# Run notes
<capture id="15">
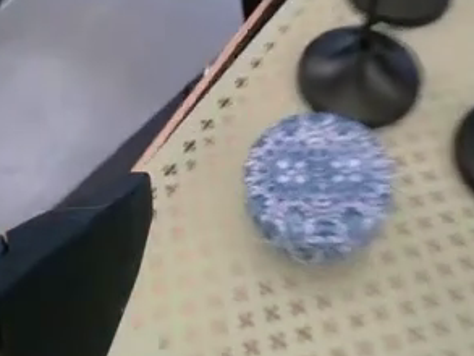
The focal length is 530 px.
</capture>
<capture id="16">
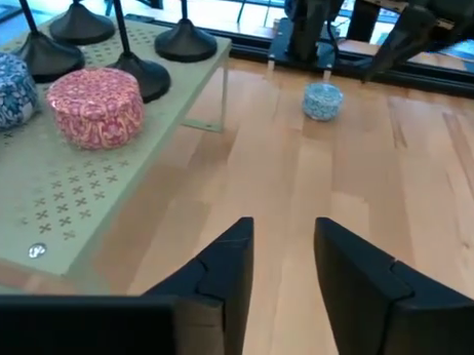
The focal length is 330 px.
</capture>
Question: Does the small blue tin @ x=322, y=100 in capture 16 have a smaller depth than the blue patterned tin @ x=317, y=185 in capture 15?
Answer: No

